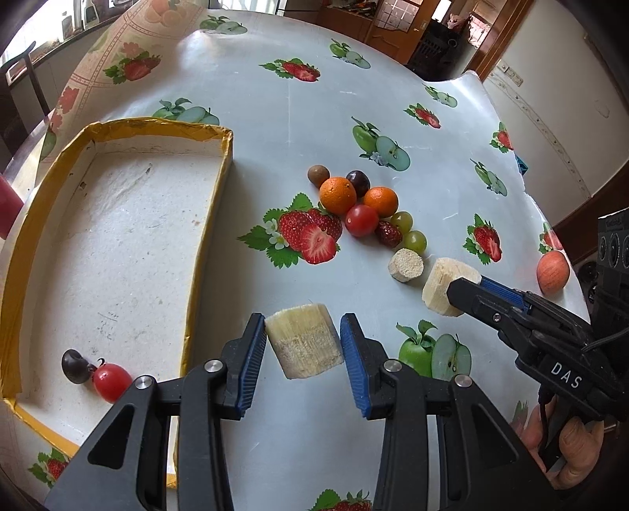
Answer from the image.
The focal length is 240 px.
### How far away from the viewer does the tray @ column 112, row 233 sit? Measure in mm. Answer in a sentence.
In this image, the depth of the tray @ column 112, row 233 is roughly 172 millimetres.

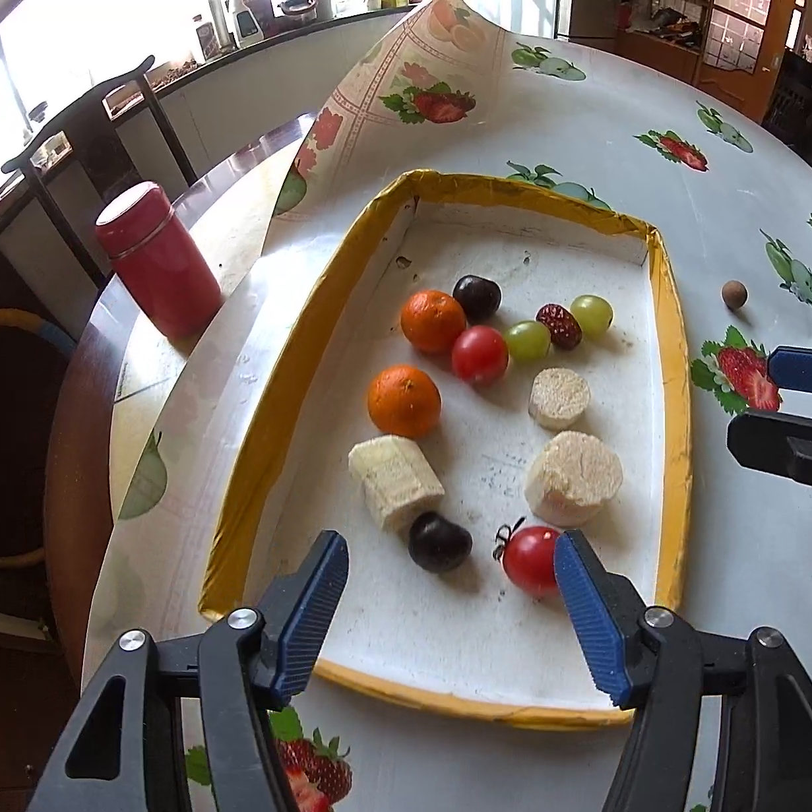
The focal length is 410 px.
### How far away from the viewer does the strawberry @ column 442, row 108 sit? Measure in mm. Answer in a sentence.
In this image, the depth of the strawberry @ column 442, row 108 is roughly 309 millimetres.

